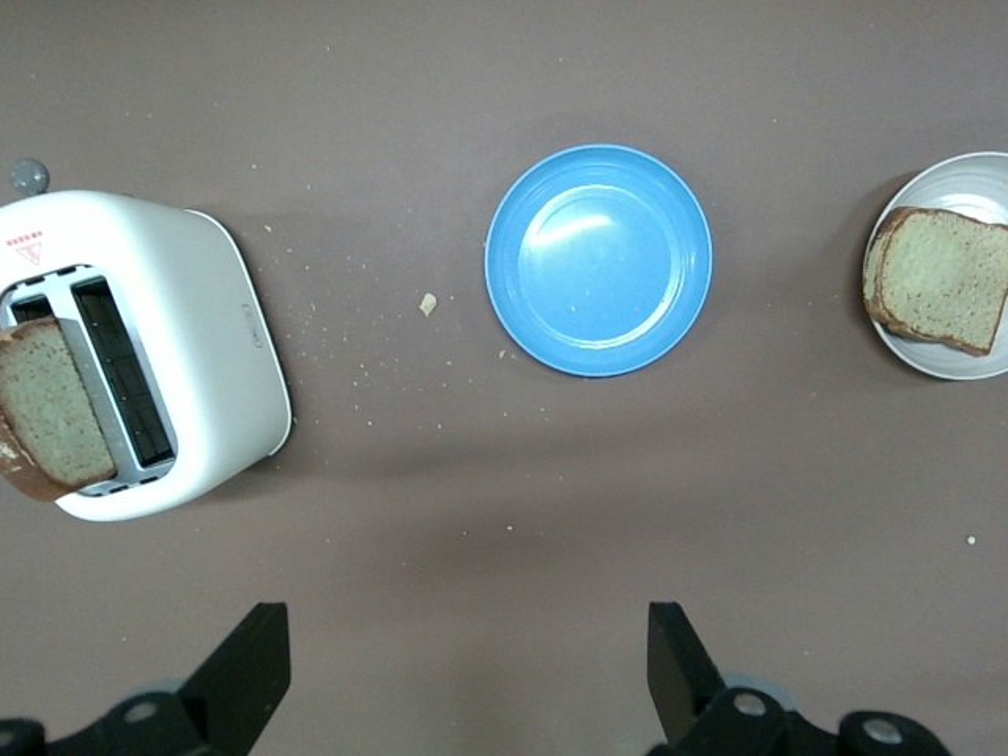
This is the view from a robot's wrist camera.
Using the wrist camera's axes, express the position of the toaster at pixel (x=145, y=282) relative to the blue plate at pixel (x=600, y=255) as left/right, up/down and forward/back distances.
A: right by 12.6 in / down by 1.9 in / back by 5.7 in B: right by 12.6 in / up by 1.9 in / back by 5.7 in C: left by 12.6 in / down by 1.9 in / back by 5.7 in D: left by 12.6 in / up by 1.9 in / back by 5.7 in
C: left by 12.6 in / down by 1.9 in / back by 5.7 in
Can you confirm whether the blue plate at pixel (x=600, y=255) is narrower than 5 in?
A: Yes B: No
B: No
